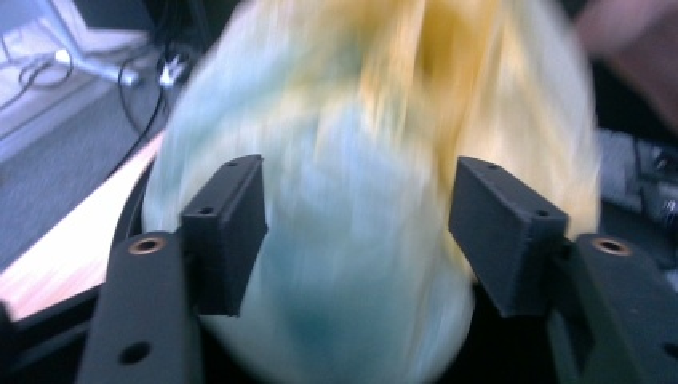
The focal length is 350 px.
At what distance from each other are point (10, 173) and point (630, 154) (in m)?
2.495

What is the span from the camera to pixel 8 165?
52.97 inches

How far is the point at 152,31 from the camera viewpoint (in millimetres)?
1773

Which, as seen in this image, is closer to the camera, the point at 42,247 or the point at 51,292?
the point at 51,292

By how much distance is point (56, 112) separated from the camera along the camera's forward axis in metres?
1.547

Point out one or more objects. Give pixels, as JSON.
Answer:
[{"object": "blurred bag", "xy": [344, 264]}]

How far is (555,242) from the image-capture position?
7.7 centimetres

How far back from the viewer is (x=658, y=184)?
4.410ft

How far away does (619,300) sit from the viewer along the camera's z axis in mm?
58

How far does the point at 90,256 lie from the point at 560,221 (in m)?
0.531

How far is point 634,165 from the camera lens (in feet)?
4.612

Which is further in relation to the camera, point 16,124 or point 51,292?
point 16,124

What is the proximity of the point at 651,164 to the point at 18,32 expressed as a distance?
3197 millimetres

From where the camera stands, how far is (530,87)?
0.148m

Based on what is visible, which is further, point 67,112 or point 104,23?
point 104,23

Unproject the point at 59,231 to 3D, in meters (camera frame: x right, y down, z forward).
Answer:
(-0.379, 0.053, 0.468)

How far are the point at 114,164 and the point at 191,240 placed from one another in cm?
156.7

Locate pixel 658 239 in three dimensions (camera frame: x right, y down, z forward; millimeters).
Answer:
(419, 62, 452)
